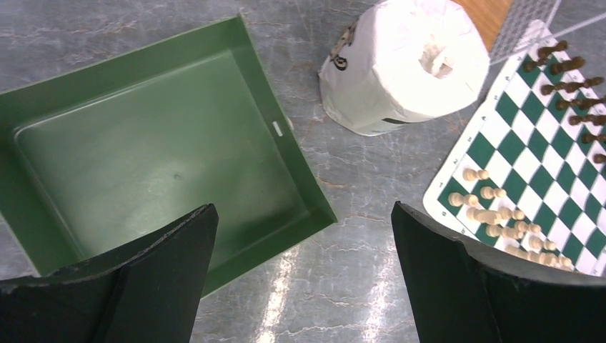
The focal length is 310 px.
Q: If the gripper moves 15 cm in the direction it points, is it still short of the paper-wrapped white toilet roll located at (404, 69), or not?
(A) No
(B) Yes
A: A
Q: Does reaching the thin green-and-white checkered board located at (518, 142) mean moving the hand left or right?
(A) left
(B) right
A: B
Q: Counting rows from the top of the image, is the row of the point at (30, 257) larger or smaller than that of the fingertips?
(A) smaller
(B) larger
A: B
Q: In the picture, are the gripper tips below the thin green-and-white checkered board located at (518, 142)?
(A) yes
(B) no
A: A
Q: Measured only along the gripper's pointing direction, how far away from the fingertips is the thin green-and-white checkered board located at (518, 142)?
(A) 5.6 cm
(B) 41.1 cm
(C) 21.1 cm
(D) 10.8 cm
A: C
